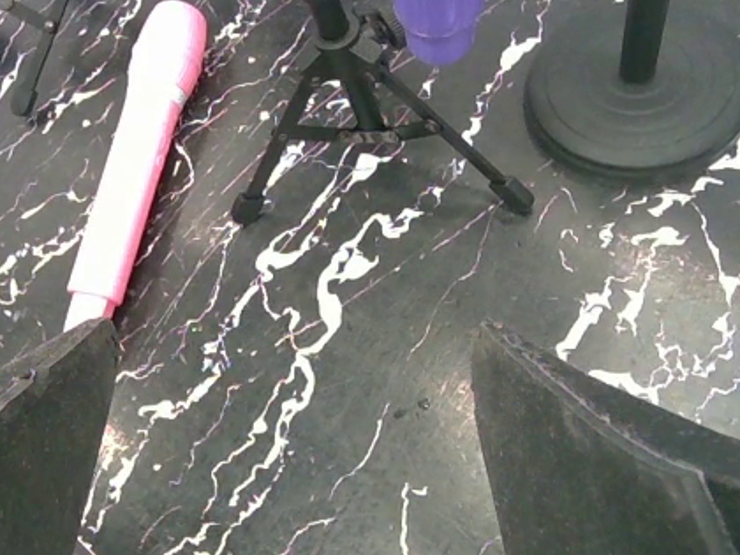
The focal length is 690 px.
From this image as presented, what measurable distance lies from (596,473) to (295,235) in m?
0.312

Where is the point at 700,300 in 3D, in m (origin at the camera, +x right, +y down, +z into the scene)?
(0.150, 0.010, 0.331)

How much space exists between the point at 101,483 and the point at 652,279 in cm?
29.7

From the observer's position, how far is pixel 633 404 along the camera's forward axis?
10.2cm

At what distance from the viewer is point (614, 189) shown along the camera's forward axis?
0.360m

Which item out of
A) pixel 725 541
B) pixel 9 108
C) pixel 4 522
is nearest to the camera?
pixel 725 541

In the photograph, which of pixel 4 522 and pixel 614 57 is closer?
pixel 4 522

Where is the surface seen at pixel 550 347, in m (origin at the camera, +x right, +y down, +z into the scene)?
(0.084, 0.033, 0.338)

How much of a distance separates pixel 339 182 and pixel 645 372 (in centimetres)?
18.6

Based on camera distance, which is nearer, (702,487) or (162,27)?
(702,487)

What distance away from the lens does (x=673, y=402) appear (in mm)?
318

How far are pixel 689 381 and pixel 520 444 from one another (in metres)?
0.232

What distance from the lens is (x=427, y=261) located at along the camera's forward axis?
368mm

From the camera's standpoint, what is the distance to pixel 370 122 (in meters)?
0.372

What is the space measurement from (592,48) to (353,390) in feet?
0.729

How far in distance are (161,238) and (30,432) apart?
32.6cm

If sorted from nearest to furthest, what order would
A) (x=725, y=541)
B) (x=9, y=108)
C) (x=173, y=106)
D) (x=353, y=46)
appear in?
(x=725, y=541) → (x=353, y=46) → (x=173, y=106) → (x=9, y=108)

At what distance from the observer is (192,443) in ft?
1.175

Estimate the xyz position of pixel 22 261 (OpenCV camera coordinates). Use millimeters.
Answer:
(-227, -10, 429)

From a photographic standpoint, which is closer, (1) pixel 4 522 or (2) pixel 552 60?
(1) pixel 4 522

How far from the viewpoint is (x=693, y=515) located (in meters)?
0.070

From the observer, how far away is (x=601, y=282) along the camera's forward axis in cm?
34.4

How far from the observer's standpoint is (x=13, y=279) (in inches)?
16.76
